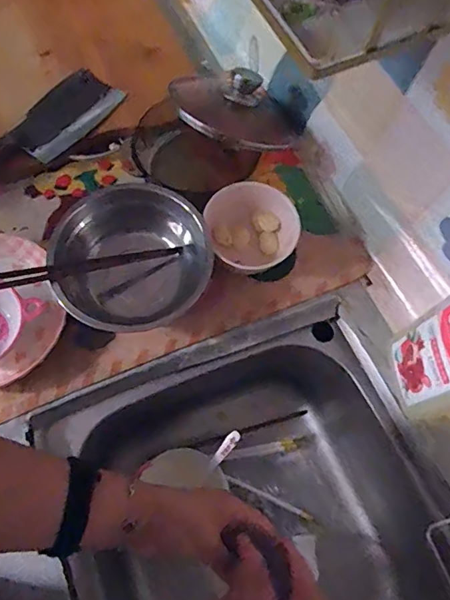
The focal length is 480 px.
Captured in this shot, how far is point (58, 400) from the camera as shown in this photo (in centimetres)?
53.3

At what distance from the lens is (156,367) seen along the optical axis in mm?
571

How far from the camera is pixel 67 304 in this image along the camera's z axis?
1.734 ft

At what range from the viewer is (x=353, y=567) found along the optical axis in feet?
2.29

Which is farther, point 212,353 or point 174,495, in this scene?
point 212,353

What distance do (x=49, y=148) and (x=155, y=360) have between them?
331 millimetres

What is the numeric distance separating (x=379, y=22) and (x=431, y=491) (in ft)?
1.58

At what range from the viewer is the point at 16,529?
350mm

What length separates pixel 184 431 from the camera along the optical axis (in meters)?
0.71

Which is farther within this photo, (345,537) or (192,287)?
(345,537)

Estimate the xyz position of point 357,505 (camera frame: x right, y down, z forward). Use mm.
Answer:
(185, 296, 724)

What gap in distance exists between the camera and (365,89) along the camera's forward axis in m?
0.57

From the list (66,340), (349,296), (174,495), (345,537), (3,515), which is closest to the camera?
(3,515)

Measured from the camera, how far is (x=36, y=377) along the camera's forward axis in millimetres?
534

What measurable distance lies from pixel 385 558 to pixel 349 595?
7.1 cm

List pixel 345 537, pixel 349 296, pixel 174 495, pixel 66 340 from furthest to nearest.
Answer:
1. pixel 345 537
2. pixel 349 296
3. pixel 66 340
4. pixel 174 495

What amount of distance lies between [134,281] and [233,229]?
14.6cm

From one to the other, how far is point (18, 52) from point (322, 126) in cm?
49.9

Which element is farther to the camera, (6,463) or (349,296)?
(349,296)

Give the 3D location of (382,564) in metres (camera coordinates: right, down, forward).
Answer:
(0.211, 0.363, 0.695)

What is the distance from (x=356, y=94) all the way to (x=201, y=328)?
335mm

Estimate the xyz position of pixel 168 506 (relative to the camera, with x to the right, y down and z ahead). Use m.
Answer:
(-0.050, 0.174, 0.402)

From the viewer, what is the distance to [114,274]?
573 millimetres
